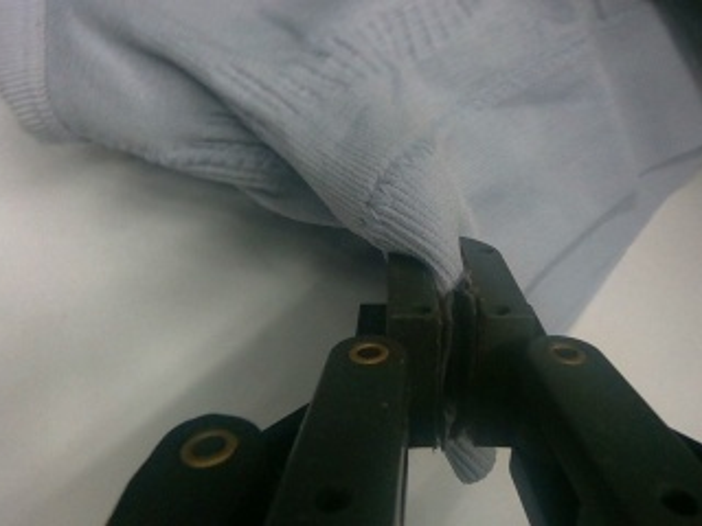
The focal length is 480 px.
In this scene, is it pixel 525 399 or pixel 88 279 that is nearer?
pixel 525 399

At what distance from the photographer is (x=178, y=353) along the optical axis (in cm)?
12.7

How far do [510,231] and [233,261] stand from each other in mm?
83

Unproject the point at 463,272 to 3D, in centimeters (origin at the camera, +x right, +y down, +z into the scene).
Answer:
(2.3, 0.2, 9.5)

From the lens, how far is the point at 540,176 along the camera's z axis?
15.3 centimetres

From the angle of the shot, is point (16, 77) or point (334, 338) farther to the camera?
point (334, 338)

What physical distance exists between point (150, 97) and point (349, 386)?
0.076m

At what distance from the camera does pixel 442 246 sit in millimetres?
94

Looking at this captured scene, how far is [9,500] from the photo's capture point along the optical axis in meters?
0.111

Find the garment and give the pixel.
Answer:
(391,99)

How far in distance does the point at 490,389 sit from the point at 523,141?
103 mm

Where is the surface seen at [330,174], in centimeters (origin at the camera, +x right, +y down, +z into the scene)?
(-0.4, -1.7, 9.4)

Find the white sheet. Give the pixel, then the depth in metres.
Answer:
(95, 329), 0.127 metres

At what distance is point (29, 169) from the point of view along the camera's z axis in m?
0.142

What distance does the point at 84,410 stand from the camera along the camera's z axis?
0.120m

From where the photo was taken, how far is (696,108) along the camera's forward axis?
18.2 cm

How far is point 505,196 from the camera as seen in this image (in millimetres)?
145
